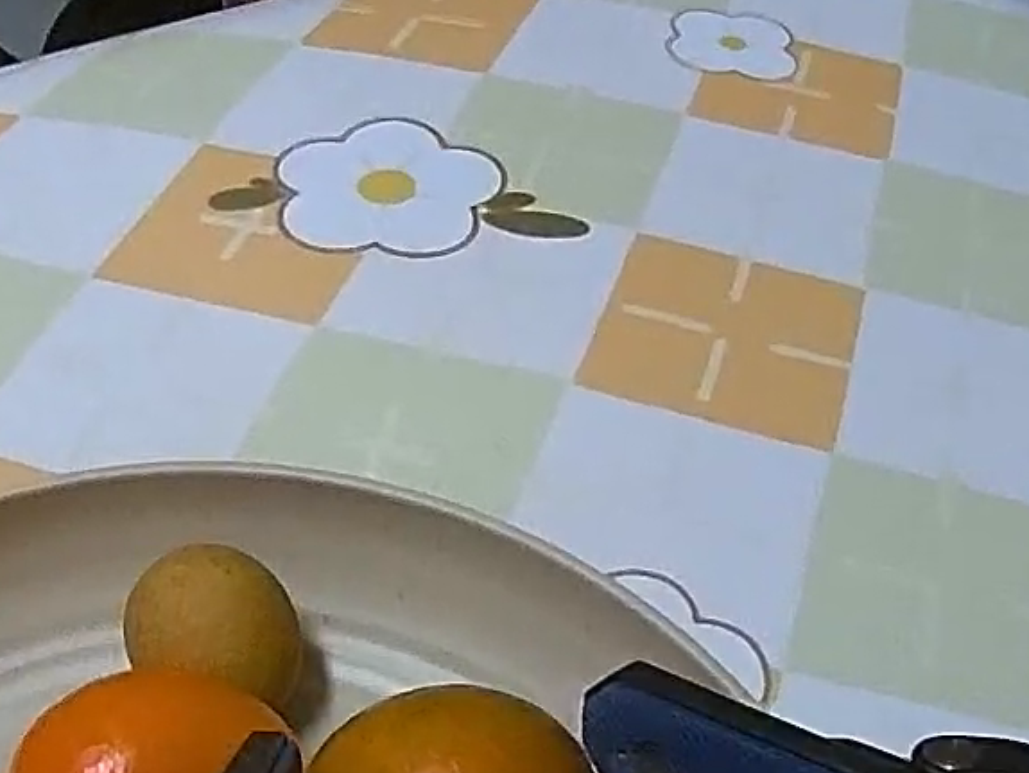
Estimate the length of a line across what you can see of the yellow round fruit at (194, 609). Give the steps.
True size ~ 2.7 cm
Opposite edges: (132, 590), (301, 643)
Size in the image = sqrt((301 - 132)**2 + (643 - 590)**2) = 177 px
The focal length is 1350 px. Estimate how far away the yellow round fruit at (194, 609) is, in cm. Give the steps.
Depth = focal length * true size / size in the image = 1350 * 2.7 / 177 = 20.6 cm
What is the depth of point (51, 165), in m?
0.320
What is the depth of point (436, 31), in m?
0.368
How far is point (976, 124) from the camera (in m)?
0.348
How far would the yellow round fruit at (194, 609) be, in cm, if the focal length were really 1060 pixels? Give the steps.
Depth = focal length * true size / size in the image = 1060 * 2.7 / 177 = 16.2 cm
